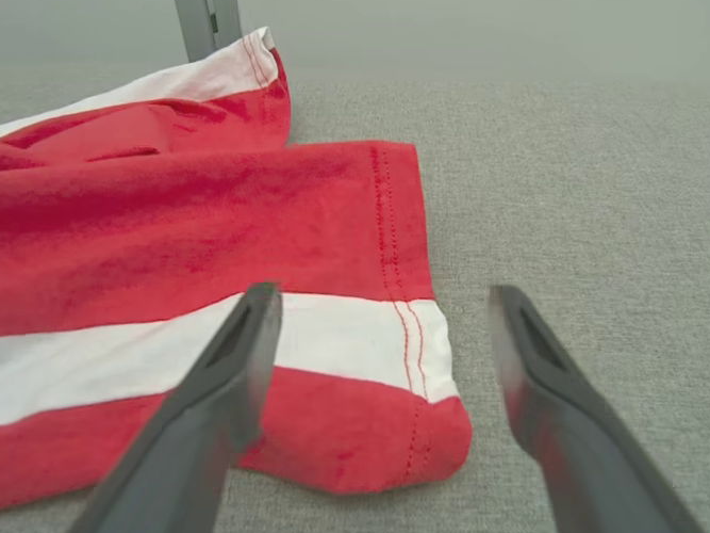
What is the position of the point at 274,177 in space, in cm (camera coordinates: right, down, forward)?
(-3.1, -3.5, 20.4)

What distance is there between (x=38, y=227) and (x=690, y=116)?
375mm

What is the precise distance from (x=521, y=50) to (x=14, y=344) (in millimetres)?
656

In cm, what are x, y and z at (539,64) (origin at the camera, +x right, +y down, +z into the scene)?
(23.7, -26.0, 66.5)

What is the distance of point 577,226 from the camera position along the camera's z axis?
0.241 metres

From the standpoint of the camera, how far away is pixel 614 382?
18.0 centimetres

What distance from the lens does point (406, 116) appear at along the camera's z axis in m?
0.322

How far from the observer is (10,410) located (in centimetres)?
15.6

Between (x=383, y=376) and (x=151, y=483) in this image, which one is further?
(x=383, y=376)

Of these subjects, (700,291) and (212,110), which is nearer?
(700,291)

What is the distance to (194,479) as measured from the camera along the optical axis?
0.069 meters

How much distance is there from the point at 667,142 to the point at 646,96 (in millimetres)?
73

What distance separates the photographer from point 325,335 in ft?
0.549

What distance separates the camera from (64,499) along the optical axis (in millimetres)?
155

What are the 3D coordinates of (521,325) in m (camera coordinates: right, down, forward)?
(0.029, 0.010, 0.092)

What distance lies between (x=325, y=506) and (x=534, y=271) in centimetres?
12.5

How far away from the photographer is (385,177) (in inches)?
8.24

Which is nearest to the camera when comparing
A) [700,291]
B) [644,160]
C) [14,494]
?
[14,494]

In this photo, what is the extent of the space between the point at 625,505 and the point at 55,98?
1.278ft

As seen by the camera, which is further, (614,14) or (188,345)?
(614,14)

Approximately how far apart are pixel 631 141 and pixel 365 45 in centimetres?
44.2

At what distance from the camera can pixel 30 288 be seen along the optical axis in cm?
17.7

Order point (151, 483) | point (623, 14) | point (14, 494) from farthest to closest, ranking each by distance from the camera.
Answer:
point (623, 14) → point (14, 494) → point (151, 483)
